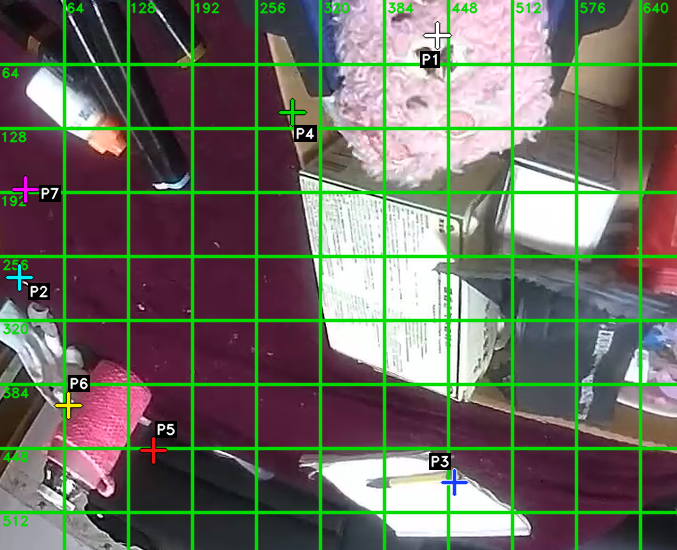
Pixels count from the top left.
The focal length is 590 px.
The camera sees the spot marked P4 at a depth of 0.218 meters.
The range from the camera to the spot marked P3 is 0.516 meters.
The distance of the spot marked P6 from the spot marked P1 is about 0.731 meters.
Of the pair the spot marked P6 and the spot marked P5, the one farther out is the spot marked P5.
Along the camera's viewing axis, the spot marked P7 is 0.461 meters out.
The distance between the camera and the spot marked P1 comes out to 0.091 meters.
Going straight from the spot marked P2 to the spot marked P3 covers 0.528 meters.
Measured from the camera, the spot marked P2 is 0.628 meters away.
